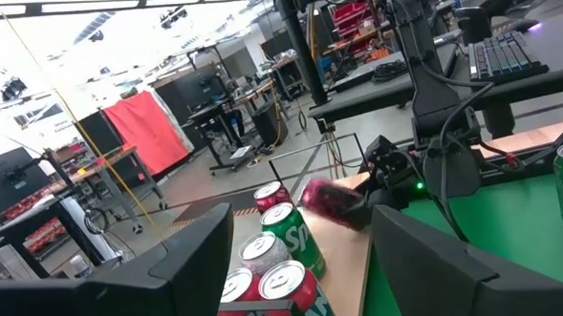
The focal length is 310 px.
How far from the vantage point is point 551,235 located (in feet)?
1.398

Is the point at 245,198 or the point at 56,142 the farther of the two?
the point at 56,142

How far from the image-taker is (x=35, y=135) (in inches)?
183.43

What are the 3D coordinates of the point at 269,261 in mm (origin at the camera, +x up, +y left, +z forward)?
(-129, 16, 386)

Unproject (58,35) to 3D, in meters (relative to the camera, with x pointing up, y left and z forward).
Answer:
(1.841, 3.352, 4.568)

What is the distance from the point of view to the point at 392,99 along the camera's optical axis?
0.973 metres

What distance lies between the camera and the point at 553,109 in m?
2.294

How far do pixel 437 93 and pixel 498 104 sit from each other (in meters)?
0.492

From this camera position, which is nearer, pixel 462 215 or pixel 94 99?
pixel 462 215

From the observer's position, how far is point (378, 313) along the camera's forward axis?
0.431m

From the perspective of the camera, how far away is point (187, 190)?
181.87 inches

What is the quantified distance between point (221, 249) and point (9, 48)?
5999 mm

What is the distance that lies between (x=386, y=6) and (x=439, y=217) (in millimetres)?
369

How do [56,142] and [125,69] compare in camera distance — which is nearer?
[56,142]

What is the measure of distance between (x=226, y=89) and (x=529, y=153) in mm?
4070

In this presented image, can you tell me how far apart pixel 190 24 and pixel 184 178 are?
2.682 meters

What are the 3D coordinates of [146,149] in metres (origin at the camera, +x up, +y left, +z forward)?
(0.146, 2.303, 5.227)

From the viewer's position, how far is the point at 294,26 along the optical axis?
3.449 feet

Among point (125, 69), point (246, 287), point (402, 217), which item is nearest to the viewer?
point (402, 217)

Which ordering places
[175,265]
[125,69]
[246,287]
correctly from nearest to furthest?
[175,265] → [246,287] → [125,69]

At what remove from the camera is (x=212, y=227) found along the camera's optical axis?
0.082m

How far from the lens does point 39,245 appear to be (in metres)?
4.154

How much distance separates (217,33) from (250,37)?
0.600 meters
